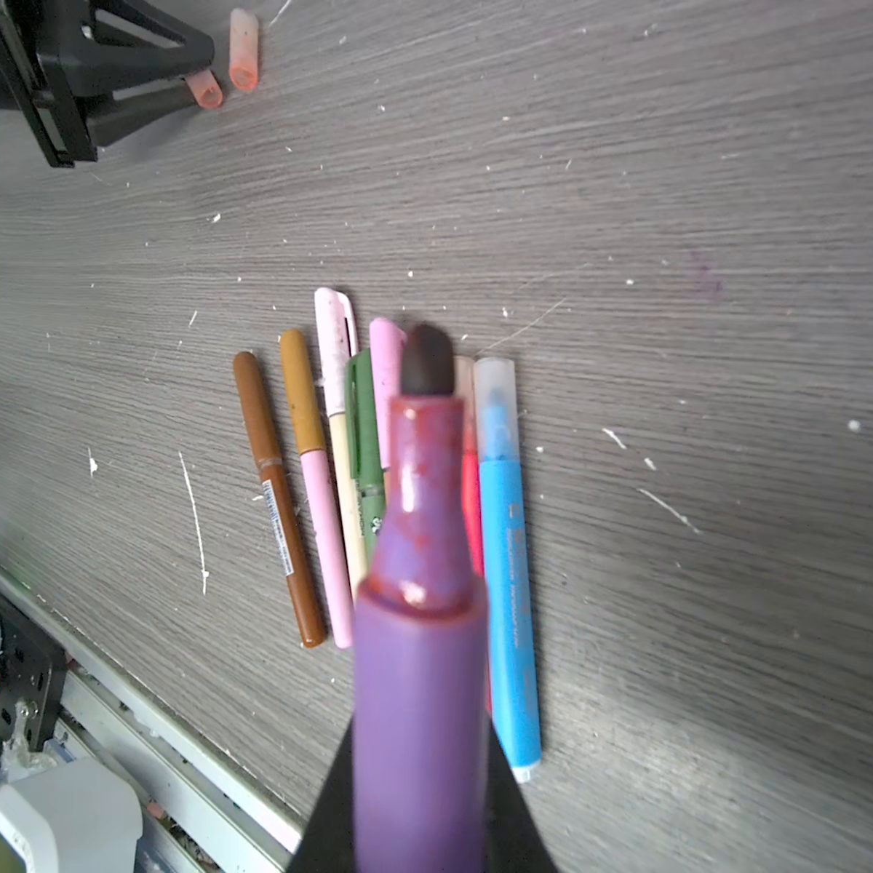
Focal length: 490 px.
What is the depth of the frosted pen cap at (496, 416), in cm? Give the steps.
Physical size ≈ 3.4 cm
Opposite edges: (493, 358), (499, 459)
Size in pixels = √((499 − 493)² + (459 − 358)²) = 101 px
Depth = focal length × physical size / size in pixels = 490 × 3.4 / 101 = 16.5 cm
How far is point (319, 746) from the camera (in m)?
0.21
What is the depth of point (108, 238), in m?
0.36
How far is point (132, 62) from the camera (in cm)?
25.8
